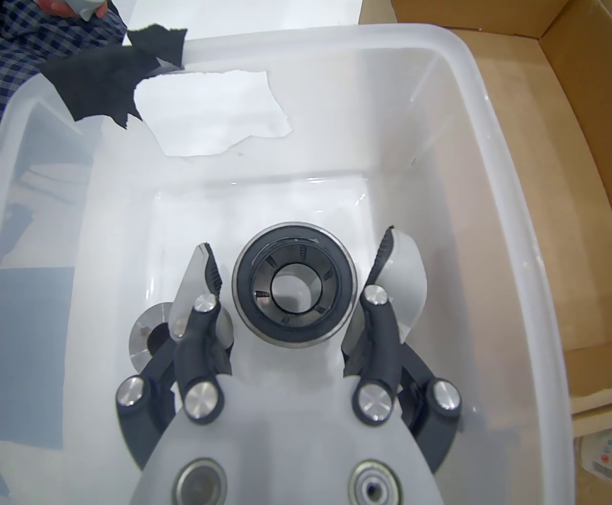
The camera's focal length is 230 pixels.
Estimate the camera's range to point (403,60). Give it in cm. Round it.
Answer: 9
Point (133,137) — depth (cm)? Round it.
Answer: 12
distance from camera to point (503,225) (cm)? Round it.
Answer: 7
